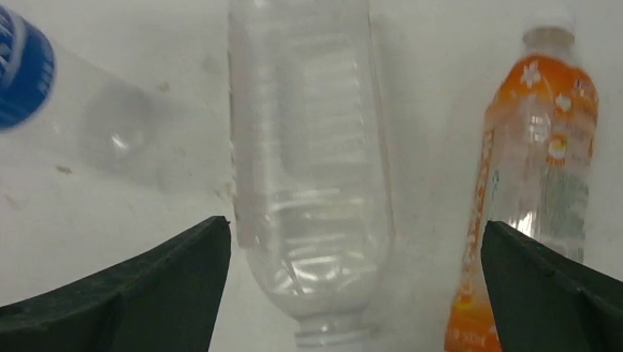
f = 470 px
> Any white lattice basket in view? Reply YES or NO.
NO
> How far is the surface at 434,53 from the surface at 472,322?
The actual distance between the surface at 434,53 and the surface at 472,322 is close to 184 mm.
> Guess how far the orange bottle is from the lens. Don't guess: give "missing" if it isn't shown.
Judging by eye, the orange bottle is 232 mm from the camera.
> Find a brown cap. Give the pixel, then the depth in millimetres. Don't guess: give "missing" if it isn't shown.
missing
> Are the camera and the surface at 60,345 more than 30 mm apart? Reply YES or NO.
YES
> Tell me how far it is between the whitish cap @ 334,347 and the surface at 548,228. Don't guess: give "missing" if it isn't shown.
The estimated distance from the surface at 548,228 to the whitish cap @ 334,347 is 125 mm.
